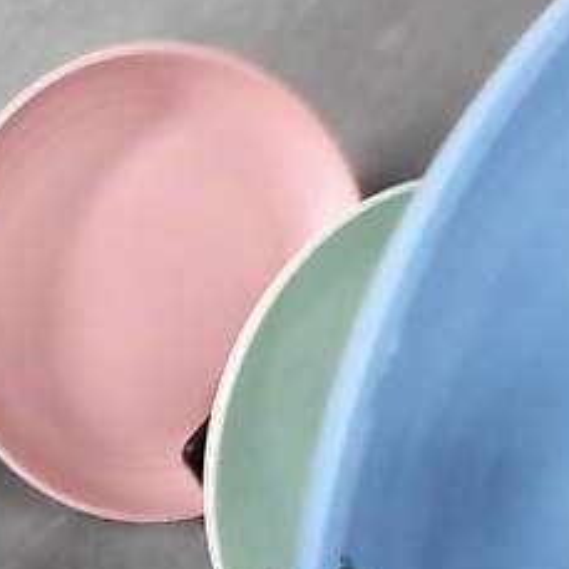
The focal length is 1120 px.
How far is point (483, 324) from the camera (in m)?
0.149
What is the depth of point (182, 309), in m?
0.496
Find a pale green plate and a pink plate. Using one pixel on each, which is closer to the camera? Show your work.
Pale green plate: at (279, 371), depth ≈ 37.4 cm
Pink plate: at (137, 197), depth ≈ 49.0 cm
Comparison: 37.4 < 49.0
Answer: pale green plate
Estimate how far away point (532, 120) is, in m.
0.142
